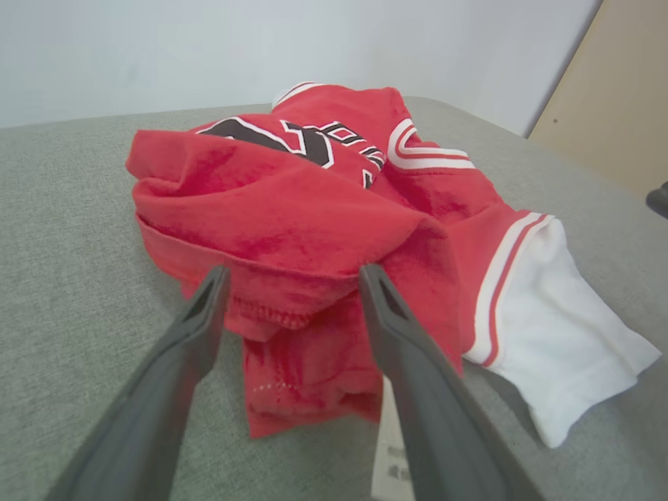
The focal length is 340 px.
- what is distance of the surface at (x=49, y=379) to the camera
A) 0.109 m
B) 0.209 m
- A
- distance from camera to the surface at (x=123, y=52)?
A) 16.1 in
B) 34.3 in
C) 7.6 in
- A
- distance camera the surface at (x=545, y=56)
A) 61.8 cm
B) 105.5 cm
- B
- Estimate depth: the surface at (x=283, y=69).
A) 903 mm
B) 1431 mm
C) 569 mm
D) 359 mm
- C
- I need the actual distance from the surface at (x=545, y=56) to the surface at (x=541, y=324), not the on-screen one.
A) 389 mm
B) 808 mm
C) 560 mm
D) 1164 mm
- D
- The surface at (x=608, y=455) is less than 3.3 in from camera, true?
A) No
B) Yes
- A
